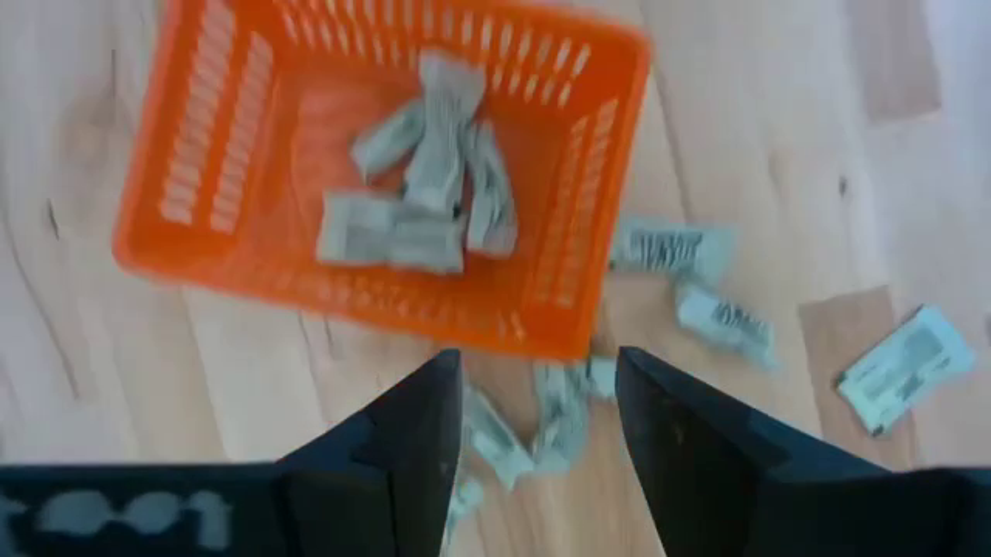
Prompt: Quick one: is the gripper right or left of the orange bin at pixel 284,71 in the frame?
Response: Right.

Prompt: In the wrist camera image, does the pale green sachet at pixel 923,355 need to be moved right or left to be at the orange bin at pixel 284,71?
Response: Left.

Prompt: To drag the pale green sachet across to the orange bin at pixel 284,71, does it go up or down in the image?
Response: Up.

